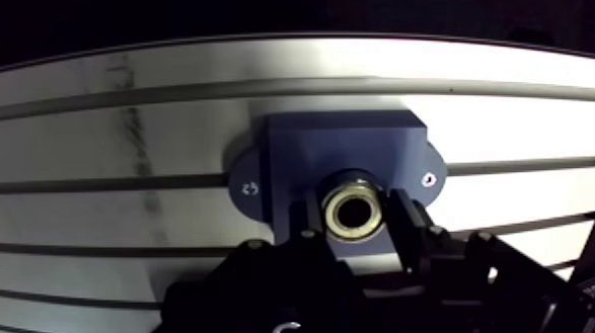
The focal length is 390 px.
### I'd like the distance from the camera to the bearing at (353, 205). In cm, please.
18.1 cm

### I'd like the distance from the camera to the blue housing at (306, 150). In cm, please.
17.6 cm

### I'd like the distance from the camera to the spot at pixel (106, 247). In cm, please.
23.1 cm

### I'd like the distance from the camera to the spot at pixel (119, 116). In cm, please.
18.6 cm

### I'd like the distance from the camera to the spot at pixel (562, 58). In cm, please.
18.8 cm

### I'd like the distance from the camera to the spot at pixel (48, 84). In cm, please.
17.3 cm

